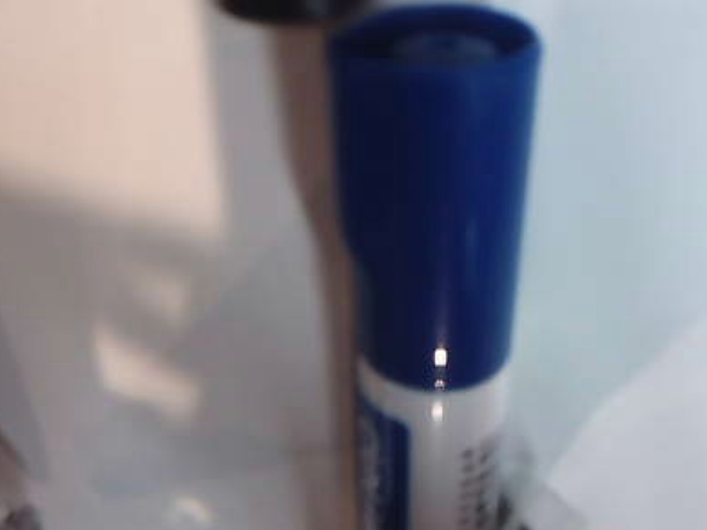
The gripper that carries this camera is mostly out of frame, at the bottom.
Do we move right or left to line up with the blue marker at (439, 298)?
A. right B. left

A. right

